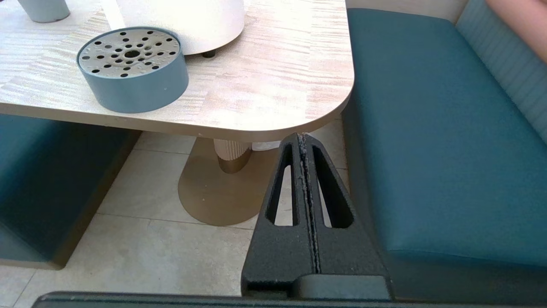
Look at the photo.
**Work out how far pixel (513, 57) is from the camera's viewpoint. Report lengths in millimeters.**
I'd say 966 mm.

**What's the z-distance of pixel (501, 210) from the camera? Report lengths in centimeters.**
Maybe 58.4 cm.

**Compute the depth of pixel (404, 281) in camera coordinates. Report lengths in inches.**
25.0 in, roughly.

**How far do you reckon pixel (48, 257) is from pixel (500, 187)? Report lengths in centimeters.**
Somewhere around 118.7 cm.

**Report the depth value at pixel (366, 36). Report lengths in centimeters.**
Somewhere near 109.9 cm.

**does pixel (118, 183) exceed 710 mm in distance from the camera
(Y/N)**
Y

